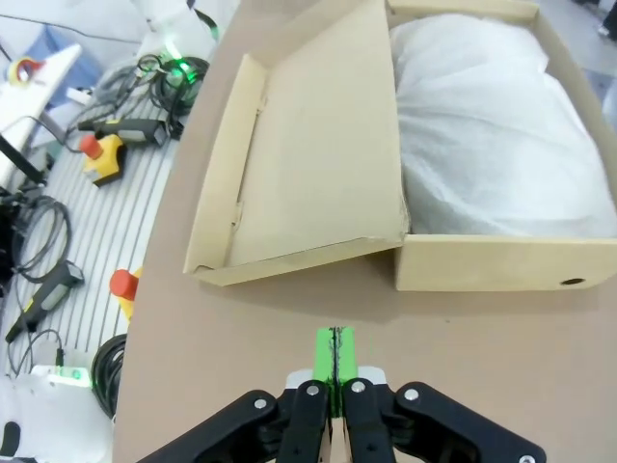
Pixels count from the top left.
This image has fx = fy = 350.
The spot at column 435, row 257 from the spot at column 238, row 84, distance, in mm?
roughly 351 millimeters
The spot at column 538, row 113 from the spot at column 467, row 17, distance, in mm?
roughly 180 millimeters
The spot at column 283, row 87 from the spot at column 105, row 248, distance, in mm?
roughly 428 millimeters
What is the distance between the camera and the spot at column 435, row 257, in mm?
roughly 228 millimeters
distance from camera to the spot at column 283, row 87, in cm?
roughly 42.2 centimeters
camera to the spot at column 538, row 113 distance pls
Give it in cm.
roughly 23.1 centimeters
